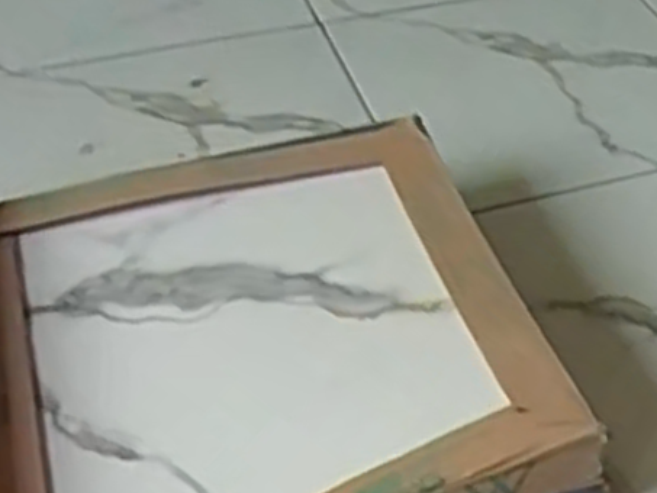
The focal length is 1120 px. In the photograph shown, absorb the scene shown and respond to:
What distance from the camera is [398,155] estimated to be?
3.251ft

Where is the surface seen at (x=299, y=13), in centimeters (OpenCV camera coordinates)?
(-2.9, -27.8, 139.7)

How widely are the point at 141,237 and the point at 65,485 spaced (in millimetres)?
249

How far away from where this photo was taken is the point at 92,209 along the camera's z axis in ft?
3.190

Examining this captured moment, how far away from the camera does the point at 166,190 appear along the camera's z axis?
0.984 metres

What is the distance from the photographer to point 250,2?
138.6 cm

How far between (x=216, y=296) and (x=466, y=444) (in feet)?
0.786

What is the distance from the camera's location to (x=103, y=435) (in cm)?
79.1

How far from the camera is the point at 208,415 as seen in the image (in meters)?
0.797

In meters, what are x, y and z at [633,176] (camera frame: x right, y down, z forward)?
(0.313, -0.075, 1.130)

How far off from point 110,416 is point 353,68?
0.586 meters

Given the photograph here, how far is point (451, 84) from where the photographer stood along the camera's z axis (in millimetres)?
1253

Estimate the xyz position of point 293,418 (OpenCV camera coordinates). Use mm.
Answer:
(-23, 120, 793)

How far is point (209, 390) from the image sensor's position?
0.807 metres

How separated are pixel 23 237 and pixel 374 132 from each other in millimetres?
306

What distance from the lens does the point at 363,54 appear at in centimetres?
130.9
